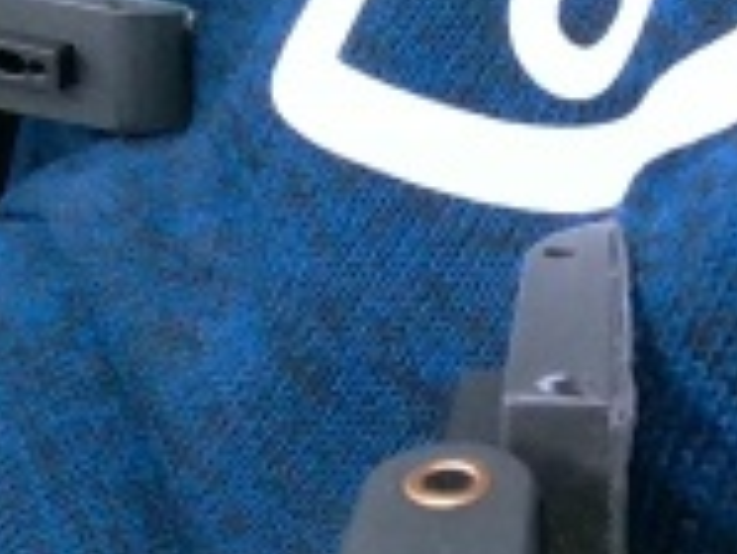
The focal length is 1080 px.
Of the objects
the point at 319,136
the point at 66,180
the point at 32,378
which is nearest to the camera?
the point at 319,136

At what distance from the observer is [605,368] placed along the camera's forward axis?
7.5cm

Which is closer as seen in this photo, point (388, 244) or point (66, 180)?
point (388, 244)

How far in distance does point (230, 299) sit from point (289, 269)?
0.014 metres

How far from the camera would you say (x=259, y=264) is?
0.168 metres

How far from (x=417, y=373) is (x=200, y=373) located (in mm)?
51

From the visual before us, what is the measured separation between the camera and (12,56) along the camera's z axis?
0.204 m

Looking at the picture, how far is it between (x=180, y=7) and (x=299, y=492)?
9.7cm

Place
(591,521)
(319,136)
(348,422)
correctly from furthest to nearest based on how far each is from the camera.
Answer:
(319,136)
(348,422)
(591,521)

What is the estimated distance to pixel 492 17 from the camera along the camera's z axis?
14.4 cm

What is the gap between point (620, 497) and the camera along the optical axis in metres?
0.073

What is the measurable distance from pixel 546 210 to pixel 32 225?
0.384 ft

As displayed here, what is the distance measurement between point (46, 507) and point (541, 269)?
11.0cm

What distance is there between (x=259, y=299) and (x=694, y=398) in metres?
0.093

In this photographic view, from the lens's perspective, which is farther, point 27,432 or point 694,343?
point 27,432

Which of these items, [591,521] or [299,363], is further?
[299,363]

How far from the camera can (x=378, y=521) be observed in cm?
6.6

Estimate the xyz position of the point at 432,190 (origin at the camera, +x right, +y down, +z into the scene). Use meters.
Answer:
(0.009, -0.011, 0.140)

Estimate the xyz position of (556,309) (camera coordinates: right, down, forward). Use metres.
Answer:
(0.015, 0.003, 0.084)

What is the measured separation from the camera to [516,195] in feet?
0.418

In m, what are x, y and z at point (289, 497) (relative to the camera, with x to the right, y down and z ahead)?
(-0.009, 0.028, 0.145)

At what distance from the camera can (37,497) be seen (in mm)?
177

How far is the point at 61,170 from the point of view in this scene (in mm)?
215
